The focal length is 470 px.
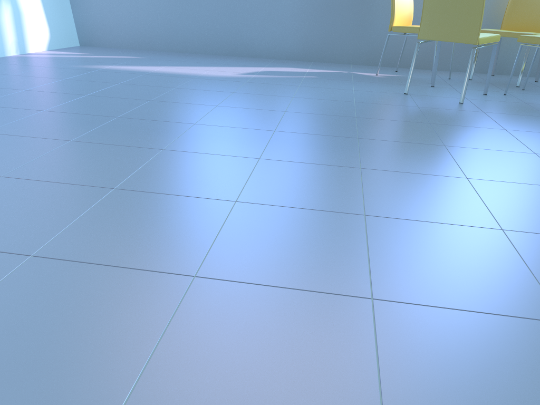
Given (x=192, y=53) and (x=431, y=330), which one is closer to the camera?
(x=431, y=330)

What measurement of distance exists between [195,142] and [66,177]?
0.53 metres

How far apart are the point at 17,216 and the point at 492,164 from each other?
156cm

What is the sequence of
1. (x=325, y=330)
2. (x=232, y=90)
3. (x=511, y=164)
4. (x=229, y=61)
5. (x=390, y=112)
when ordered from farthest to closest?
(x=229, y=61)
(x=232, y=90)
(x=390, y=112)
(x=511, y=164)
(x=325, y=330)

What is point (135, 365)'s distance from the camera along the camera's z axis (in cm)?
71

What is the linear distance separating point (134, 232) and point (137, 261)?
136 millimetres

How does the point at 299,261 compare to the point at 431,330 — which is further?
the point at 299,261

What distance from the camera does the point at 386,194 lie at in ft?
4.58

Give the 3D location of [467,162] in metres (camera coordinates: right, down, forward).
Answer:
(0.73, -0.15, 1.73)

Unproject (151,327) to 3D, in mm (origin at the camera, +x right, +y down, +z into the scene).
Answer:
(-201, 212, 791)

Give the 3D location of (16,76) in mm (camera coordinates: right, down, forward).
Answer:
(-1554, -771, 2868)

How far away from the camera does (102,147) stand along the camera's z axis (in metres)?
1.68

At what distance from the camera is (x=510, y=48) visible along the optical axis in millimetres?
4002

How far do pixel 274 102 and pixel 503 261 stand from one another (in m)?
1.72

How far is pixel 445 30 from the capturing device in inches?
108

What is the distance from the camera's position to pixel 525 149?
1.93 metres

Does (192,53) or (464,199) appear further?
(192,53)

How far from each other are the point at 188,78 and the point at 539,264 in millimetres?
2562

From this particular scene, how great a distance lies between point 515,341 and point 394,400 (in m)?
0.28

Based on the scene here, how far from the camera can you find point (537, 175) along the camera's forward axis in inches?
64.0

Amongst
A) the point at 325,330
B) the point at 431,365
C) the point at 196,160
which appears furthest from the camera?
the point at 196,160

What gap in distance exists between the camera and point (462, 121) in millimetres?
2354

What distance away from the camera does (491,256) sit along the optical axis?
1077mm
